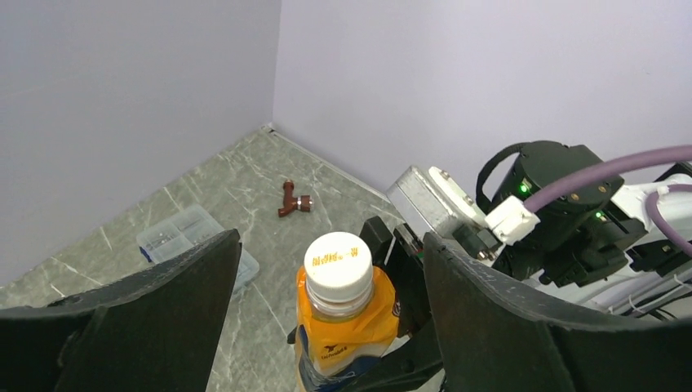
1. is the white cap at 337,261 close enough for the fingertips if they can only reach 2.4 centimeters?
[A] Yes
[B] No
A
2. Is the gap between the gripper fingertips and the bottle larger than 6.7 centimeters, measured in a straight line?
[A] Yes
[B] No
B
